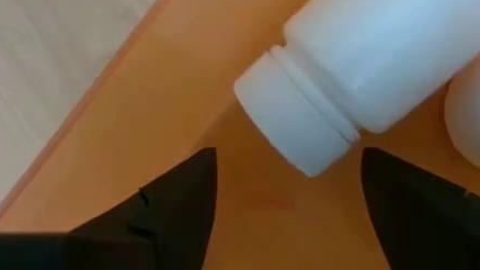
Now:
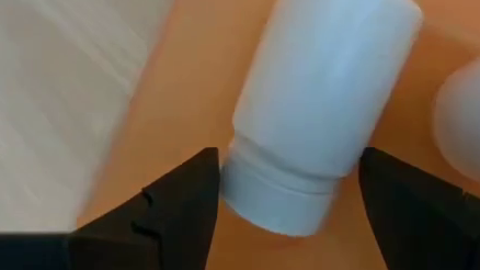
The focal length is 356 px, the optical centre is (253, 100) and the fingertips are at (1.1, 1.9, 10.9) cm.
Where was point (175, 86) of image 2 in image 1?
[193, 17]
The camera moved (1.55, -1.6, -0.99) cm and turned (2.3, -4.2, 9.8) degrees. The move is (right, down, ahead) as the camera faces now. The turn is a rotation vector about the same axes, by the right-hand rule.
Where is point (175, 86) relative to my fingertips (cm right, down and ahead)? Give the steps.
Same point in image 1: (193, 17)
Lens distortion: small
With the camera's turn undone = (193, 17) rotated by (-2.3, 4.2, -9.8) degrees = (208, 42)
Parallax in y = 42 − 86 = -44 px
Pixels from centre = 42 − 100 = -58 px
Depth = (focal length × move down − pixels from centre × move ahead) ÷ parallax = (356 × (-1.6) − (-58) × (-0.99)) ÷ (-44) = (-569.6 − 57.42) ÷ (-44) = -627.02 ÷ (-44) = 14.3 cm
Right of the camera = (x − centre x) × depth ÷ focal length = (175 − 253) × 14.3 ÷ 356 = -3.1 cm
Down from the camera = (y − centre y) × depth ÷ focal length = (86 − 100) × 14.3 ÷ 356 = -0.6 cm
From the fingertips = (right, down, depth) − fingertips = (-3.1, -0.6, 14.3) − (1.1, 1.9, 10.9) = (-4.2, -2.5, 3.4) cm
Between the fingers? no
